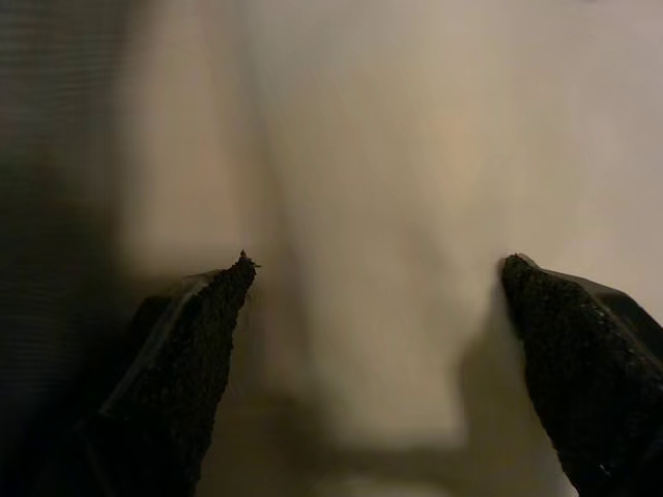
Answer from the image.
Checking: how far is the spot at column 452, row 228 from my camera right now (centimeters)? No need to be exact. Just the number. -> 10
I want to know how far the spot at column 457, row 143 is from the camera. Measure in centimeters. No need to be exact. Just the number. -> 10
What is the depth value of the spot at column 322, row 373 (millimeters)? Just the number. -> 98
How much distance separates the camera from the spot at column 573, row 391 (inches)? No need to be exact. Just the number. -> 3
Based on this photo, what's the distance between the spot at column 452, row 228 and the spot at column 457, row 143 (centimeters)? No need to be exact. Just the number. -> 2
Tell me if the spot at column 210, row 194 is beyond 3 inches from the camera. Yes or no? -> yes
